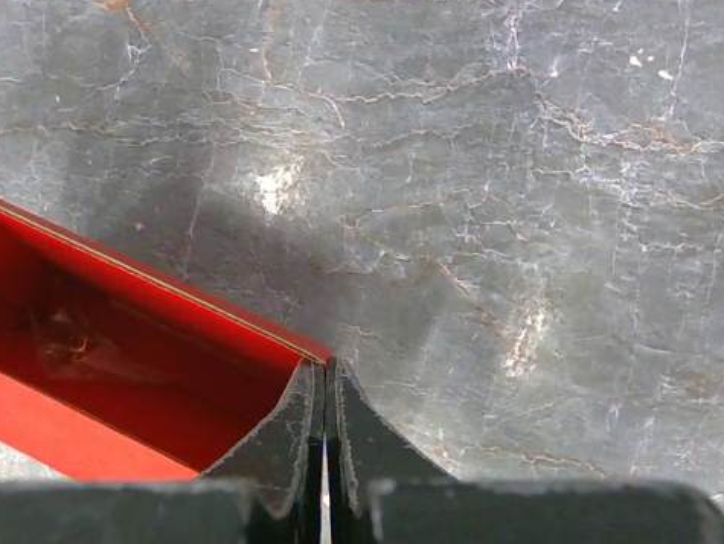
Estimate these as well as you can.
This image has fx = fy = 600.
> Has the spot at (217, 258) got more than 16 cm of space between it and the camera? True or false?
true
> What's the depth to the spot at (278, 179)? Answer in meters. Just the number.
0.228
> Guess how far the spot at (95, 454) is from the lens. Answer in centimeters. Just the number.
16.0
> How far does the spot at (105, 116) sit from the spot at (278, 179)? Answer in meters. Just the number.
0.077
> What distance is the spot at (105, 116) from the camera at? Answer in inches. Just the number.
9.4
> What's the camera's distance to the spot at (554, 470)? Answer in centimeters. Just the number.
21.9
